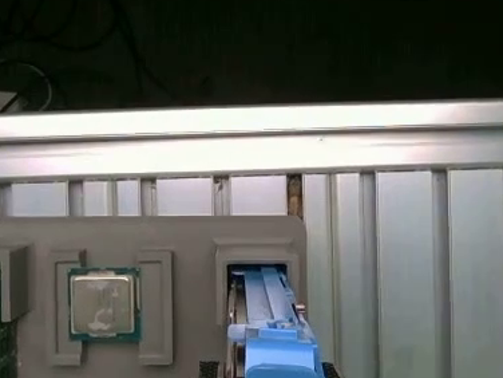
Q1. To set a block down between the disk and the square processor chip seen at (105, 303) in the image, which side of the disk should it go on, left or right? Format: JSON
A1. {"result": "left"}

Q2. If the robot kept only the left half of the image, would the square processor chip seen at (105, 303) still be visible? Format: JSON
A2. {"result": "yes"}

